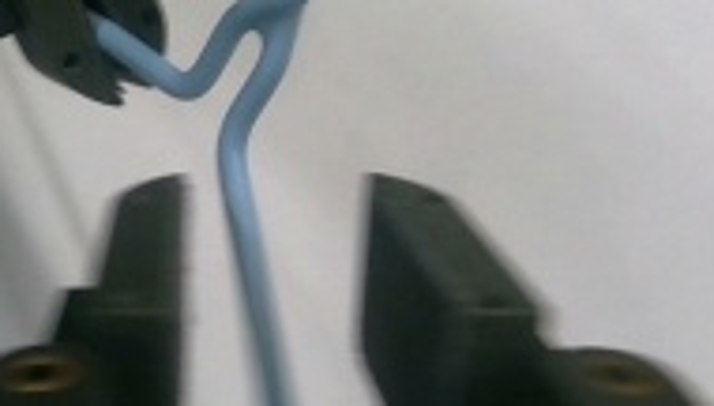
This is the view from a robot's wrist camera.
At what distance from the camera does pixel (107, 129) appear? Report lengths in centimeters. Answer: 27.5 centimeters
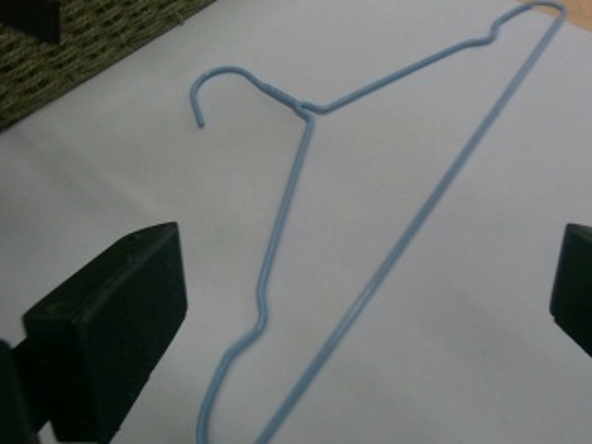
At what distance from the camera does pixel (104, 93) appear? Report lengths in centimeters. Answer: 32.2 centimeters
